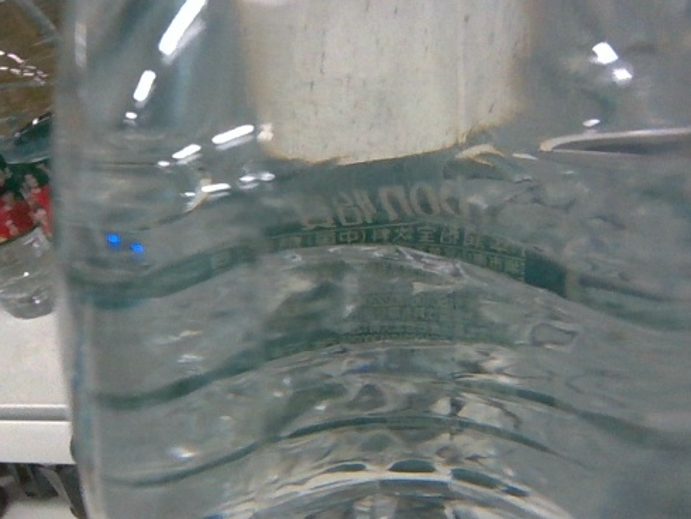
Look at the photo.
* **closer to viewer the spot at pixel (21, 175) vs the spot at pixel (40, 246):** spot at pixel (21, 175)
* **camera depth of the spot at pixel (14, 168) (cm):** 32.9
* **measured distance the spot at pixel (40, 246) to the spot at pixel (14, 168) (cm):** 7.2
* **range to the spot at pixel (21, 224) (cm):** 37.0
* **deeper object, the spot at pixel (41, 236) vs the spot at pixel (59, 507):** spot at pixel (59, 507)
* **the spot at pixel (20, 47) z-depth (cm):** 31.1
